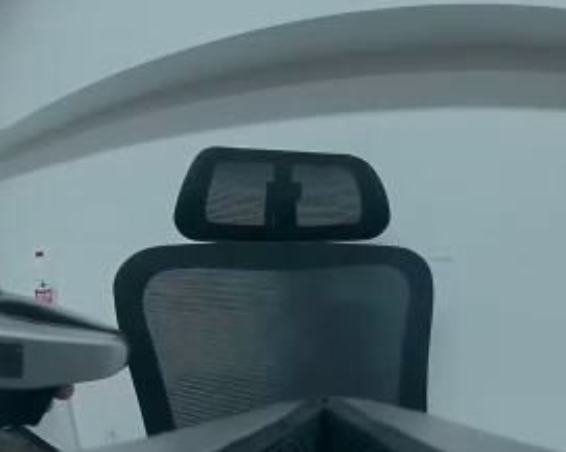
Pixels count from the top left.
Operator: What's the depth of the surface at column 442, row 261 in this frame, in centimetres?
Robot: Estimated at 55 centimetres.
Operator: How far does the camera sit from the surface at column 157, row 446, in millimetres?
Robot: Approximately 69 millimetres.
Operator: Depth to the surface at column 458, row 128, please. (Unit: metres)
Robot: That's 0.54 metres.
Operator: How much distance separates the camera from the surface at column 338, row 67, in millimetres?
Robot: Somewhere near 627 millimetres.
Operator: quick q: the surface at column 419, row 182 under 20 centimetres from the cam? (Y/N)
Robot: N.
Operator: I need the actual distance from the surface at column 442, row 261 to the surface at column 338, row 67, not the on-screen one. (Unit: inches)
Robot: About 18 inches.
